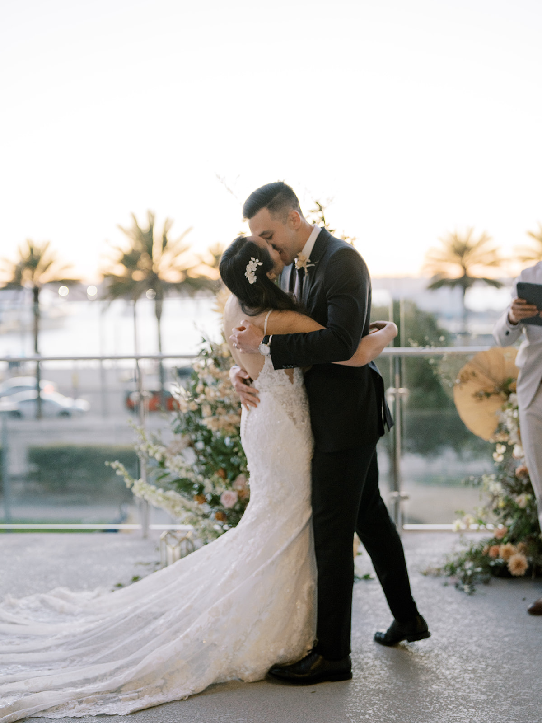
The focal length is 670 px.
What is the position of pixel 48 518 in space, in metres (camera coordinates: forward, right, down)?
(4.74, -1.57, 1.11)

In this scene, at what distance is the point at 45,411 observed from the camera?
32.0 metres

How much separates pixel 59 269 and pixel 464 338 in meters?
25.4

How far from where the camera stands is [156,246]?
25047 millimetres

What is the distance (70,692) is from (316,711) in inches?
31.8

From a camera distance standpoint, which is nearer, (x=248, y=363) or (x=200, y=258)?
(x=248, y=363)

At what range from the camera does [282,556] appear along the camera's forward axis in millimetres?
2385

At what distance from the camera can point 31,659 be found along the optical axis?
2.43 metres

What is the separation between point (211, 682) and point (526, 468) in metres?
1.92

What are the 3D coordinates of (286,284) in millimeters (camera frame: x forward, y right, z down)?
(2645, 61, -305)

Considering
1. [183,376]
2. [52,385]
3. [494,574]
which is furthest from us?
[52,385]

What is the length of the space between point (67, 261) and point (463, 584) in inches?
1045

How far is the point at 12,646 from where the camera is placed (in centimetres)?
253

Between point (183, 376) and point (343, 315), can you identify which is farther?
point (183, 376)

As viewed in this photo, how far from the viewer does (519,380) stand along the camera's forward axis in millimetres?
3078

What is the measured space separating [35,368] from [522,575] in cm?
3233

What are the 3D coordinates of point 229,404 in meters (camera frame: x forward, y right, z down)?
(3.35, -0.21, 0.21)

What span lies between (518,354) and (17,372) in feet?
136

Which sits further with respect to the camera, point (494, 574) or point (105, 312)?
point (105, 312)

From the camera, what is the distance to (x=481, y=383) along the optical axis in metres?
3.63

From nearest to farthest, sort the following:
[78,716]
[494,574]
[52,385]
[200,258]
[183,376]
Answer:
[78,716] → [494,574] → [183,376] → [200,258] → [52,385]

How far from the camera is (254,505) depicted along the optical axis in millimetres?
2500

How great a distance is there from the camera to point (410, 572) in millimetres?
3555
